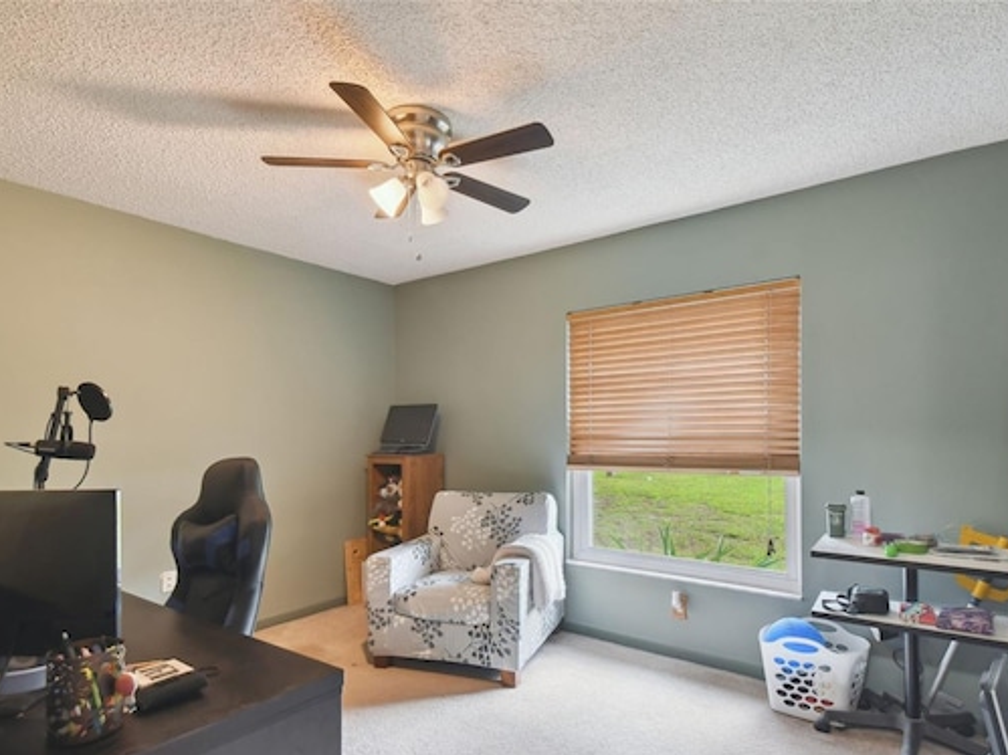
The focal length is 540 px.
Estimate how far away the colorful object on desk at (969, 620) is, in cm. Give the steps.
Endpoints: (937, 616), (994, 622)
Actual size ~ 21.3 cm
Size in pixels = sqrt((994 - 937)**2 + (622 - 616)**2) = 57 px
Distance from the camera = focal length * actual size / size in pixels = 540 * 21.3 / 57 = 201.8 cm
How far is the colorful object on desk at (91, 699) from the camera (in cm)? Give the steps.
Endpoints: (86, 641), (86, 744)
Actual size ~ 16.2 cm
Size in pixels = 744 - 641 = 103 px
Distance from the camera = focal length * actual size / size in pixels = 540 * 16.2 / 103 = 84.9 cm
